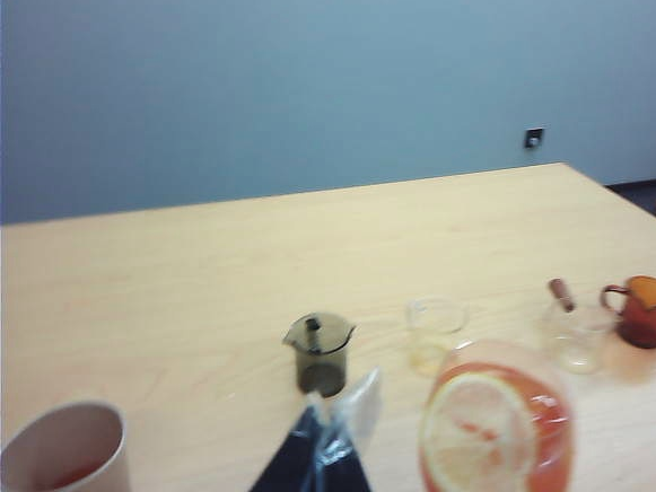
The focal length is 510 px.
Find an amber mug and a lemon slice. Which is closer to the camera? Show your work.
Amber mug: at (650, 305), depth ≈ 53.9 cm
Lemon slice: at (478, 427), depth ≈ 23.3 cm
Comparison: 23.3 < 53.9
Closer: lemon slice
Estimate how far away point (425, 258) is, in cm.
71.4
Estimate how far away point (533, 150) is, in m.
2.338
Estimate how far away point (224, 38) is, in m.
1.554
